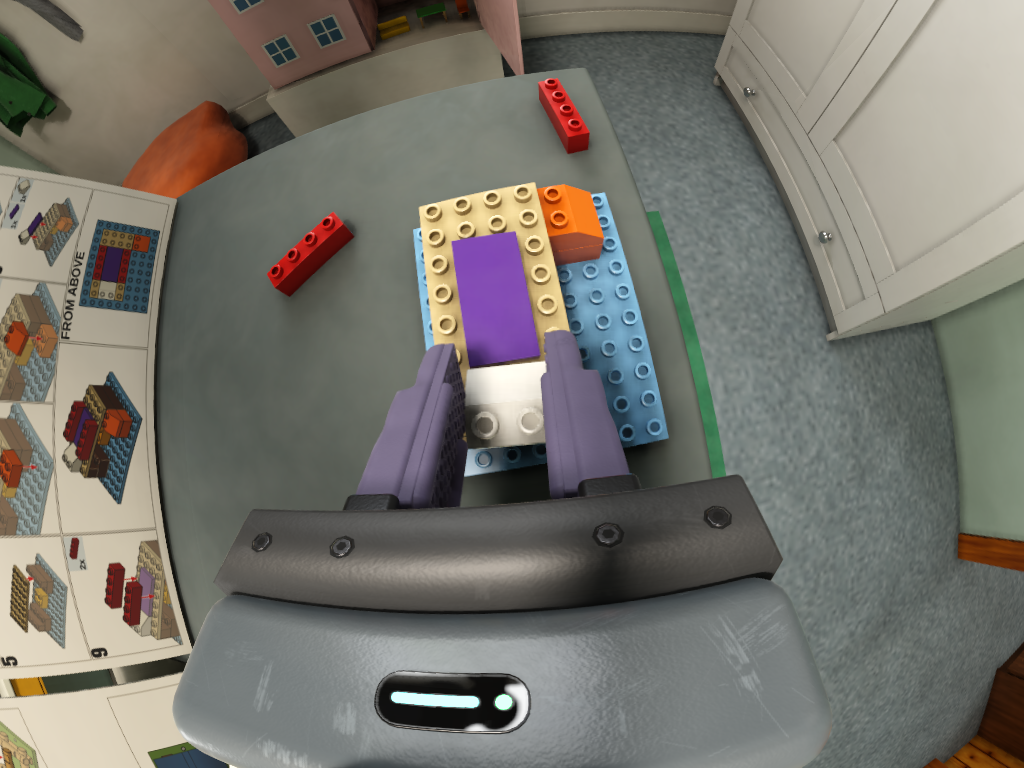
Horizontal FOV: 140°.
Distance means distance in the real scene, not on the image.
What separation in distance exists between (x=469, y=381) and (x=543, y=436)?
36 mm

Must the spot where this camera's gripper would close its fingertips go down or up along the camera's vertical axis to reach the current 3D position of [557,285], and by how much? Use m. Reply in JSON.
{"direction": "up", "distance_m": 0.042}

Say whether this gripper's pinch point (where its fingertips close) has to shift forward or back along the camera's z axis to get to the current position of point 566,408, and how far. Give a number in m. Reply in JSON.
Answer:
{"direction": "back", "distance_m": 0.049}

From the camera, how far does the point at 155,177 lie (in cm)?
92.9

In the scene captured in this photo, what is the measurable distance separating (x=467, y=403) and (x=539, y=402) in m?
0.026

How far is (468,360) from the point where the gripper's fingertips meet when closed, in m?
0.034

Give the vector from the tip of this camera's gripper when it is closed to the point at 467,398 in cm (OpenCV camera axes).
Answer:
(-1.4, 1.0, 0.0)

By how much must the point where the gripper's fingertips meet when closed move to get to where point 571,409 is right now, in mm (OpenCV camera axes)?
(18, 11, -50)

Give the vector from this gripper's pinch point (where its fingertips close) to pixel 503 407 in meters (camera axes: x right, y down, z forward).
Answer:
(0.000, 0.013, -0.004)

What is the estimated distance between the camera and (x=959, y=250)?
0.418 meters

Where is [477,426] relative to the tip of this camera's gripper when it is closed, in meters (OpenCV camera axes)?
(-0.009, 0.020, -0.006)

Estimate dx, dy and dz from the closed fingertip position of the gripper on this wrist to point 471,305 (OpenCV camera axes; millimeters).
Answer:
(-15, -31, 33)

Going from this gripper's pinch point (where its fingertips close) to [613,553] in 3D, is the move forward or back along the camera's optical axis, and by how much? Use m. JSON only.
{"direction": "back", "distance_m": 0.097}

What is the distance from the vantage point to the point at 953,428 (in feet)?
2.791

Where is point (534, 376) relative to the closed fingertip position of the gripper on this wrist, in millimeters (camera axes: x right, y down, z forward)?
(11, 2, 4)

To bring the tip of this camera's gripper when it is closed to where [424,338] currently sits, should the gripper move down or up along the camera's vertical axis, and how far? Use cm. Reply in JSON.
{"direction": "up", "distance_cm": 2.3}

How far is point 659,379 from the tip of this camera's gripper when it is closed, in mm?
120

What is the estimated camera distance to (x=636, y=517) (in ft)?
0.200

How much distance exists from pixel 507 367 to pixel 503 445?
3.2cm

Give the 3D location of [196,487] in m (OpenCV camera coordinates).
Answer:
(-0.242, 0.079, 0.251)
